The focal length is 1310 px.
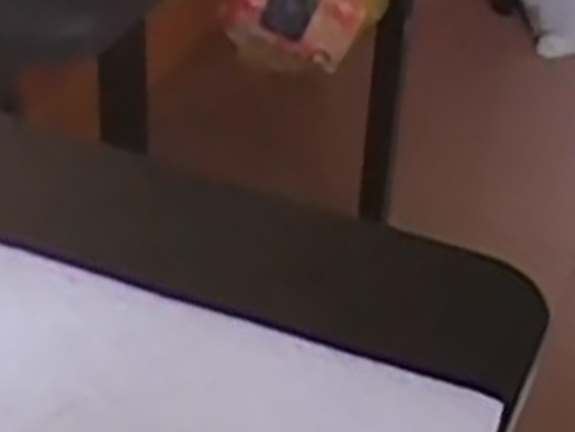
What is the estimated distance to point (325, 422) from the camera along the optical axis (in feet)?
1.293

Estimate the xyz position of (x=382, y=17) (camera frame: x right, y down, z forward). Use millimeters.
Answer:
(95, -198, 1308)

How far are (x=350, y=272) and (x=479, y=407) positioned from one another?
11.1 centimetres

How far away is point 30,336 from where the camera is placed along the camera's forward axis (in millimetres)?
419

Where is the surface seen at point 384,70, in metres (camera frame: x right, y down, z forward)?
(0.098, -0.147, 1.326)

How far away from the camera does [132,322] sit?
425 millimetres

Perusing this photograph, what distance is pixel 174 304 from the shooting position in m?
0.433

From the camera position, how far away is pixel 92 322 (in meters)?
0.426

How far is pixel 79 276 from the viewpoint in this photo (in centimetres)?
44.5

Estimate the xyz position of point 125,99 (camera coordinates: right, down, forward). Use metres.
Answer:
(-0.193, -0.139, 1.559)

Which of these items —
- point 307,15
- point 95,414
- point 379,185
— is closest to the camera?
point 95,414

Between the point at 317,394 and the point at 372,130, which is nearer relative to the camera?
the point at 317,394

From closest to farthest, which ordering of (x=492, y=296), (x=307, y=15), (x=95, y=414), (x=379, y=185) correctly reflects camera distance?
1. (x=95, y=414)
2. (x=492, y=296)
3. (x=307, y=15)
4. (x=379, y=185)

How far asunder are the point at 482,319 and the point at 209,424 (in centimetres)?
13.4

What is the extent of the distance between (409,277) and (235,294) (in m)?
0.083

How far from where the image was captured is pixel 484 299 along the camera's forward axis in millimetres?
479

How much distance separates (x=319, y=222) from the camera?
507 millimetres

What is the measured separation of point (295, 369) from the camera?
0.413 m

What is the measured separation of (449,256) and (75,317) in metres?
0.140

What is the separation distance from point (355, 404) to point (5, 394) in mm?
107

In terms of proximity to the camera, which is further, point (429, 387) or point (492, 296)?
point (492, 296)

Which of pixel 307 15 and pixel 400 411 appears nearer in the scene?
pixel 400 411

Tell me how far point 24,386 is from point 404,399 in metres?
0.117
